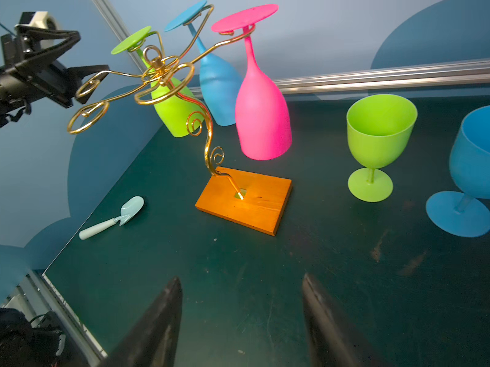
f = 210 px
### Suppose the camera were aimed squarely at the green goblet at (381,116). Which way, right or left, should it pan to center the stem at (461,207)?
right

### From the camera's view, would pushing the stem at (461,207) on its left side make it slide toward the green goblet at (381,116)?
no

